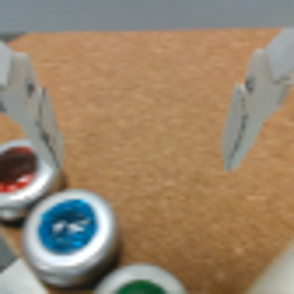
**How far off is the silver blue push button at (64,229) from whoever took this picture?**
It's roughly 259 mm from the lens.

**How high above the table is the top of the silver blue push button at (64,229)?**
Its top is 45 mm up.

